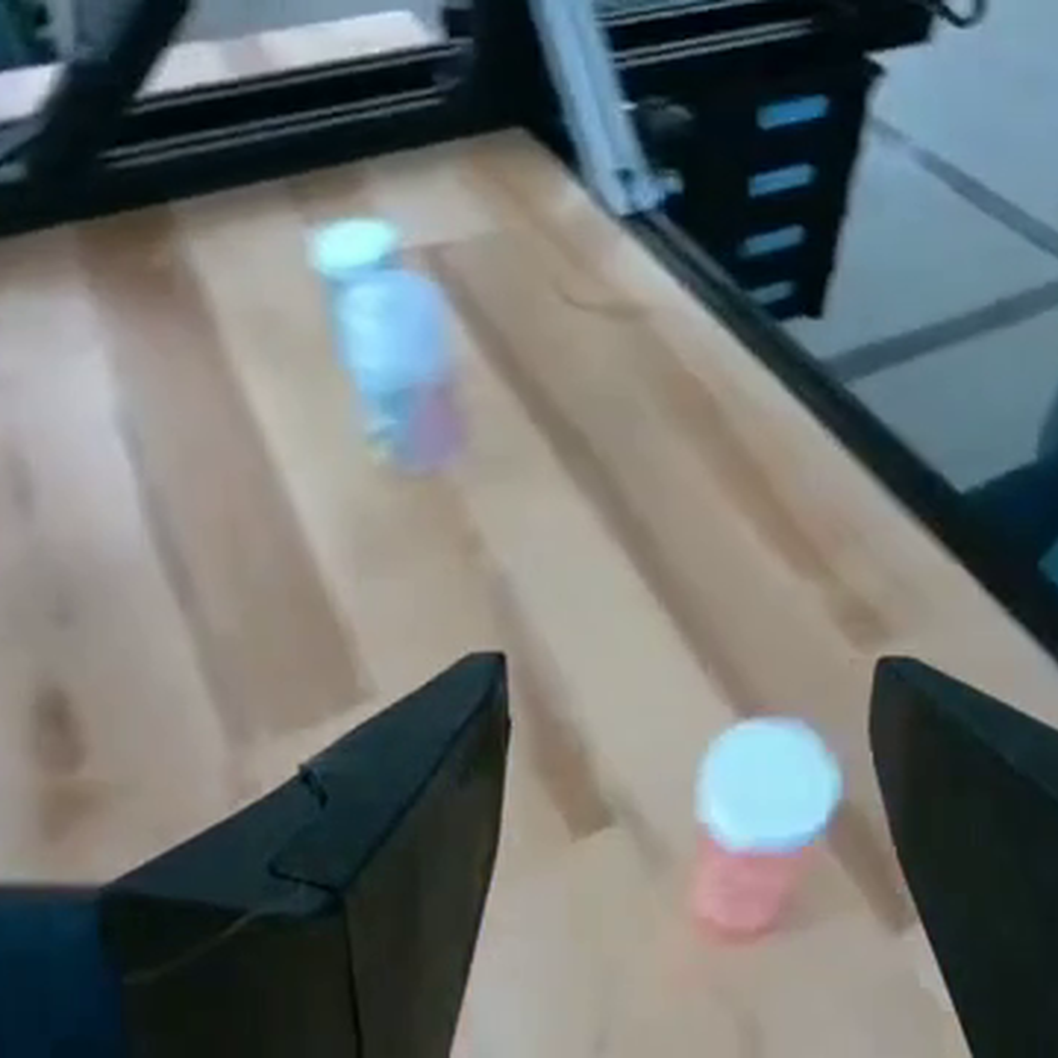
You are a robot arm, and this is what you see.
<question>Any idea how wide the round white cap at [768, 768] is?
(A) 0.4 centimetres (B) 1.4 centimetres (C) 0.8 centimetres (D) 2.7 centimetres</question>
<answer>D</answer>
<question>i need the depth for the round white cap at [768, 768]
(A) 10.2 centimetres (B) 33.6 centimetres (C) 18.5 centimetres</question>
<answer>C</answer>
